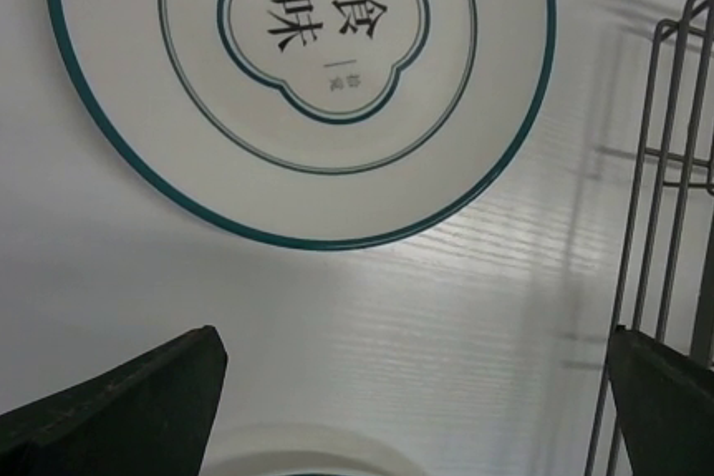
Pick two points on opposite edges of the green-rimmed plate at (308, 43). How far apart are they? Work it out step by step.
Actual size ≈ 19.6 cm
Opposite edges: (62, 54), (550, 54)
Size in the image = 550 - 62 = 488 px
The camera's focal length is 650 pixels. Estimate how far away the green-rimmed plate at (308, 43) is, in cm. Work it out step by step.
Depth = focal length · actual size / size in the image = 650 · 19.6 / 488 = 26.1 cm
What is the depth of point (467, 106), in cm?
29.1
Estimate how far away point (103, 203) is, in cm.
25.4
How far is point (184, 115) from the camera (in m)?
0.257
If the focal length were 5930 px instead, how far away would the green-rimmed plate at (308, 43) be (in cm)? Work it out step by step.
Depth = focal length · actual size / size in the image = 5930 · 19.6 / 488 = 238.2 cm
